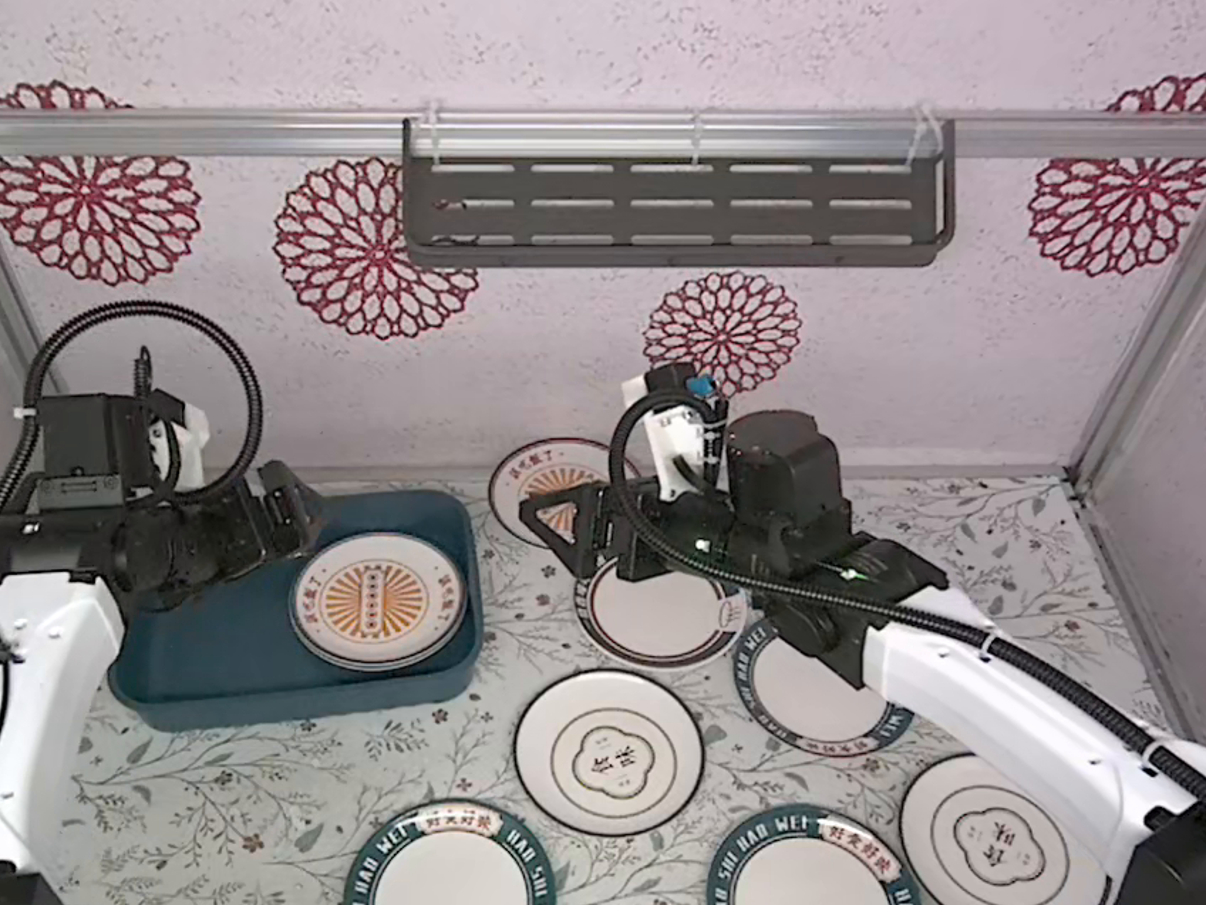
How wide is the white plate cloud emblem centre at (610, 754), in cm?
18.6
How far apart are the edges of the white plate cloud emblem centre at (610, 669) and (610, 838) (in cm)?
17.3
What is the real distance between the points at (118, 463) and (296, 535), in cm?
13.4
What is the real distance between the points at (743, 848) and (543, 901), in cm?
18.3
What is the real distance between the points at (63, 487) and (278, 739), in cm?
43.9
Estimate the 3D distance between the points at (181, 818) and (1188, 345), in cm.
111.9
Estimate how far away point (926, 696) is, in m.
0.582
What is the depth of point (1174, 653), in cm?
115.6
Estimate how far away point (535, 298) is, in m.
1.116
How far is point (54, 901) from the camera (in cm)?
44.4
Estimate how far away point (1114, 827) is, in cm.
49.1
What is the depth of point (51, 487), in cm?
63.5
